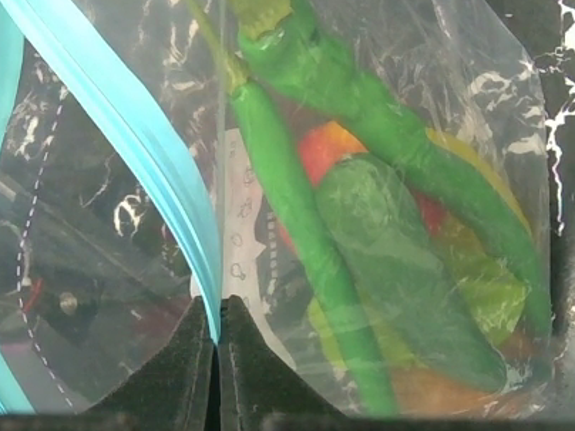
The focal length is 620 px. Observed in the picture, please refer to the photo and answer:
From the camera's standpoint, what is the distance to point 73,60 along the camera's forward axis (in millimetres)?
125

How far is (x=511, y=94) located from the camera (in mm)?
329

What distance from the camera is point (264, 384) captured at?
0.295ft

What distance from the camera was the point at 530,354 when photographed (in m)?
0.322

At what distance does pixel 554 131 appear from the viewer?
0.323m

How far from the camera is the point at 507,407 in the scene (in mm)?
314

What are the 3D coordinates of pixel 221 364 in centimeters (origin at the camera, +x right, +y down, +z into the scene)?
(-1.1, 2.5, 10.0)

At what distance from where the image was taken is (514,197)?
1.075 feet

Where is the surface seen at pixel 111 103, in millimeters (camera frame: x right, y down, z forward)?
(-36, -23, 124)

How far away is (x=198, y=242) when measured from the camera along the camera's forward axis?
0.120m

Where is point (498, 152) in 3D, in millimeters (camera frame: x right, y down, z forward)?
(108, -32, 332)

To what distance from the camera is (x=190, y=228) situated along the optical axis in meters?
0.120
